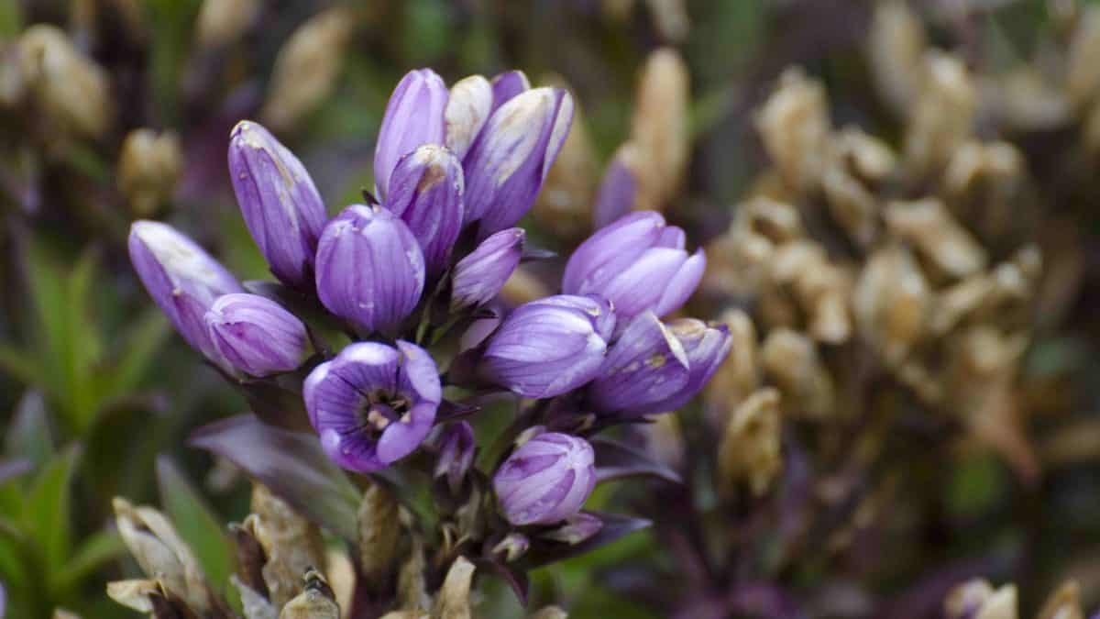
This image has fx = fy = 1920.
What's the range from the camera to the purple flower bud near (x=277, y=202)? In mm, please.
255 mm
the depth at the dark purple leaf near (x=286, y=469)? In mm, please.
281 mm
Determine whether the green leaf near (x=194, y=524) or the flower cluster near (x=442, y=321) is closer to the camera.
the flower cluster
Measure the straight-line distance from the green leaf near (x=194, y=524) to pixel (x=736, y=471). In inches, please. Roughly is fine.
4 in
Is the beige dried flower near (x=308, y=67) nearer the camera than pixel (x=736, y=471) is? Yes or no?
no
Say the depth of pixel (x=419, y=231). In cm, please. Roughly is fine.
25 cm
